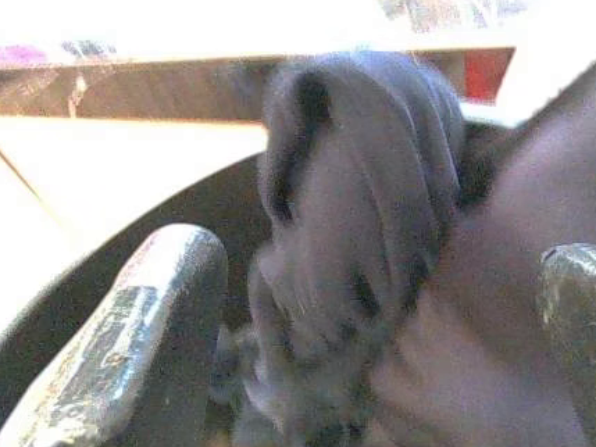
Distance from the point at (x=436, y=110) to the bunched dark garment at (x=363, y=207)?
Approximately 4.5 centimetres
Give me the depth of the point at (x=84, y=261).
Approximately 25.8 centimetres
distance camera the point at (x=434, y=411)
Approximately 16.3 centimetres
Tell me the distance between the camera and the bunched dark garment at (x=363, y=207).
Approximately 18.0 centimetres
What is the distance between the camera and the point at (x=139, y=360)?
Approximately 6.5 centimetres
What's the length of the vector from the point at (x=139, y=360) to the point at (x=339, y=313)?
Approximately 14.2 centimetres
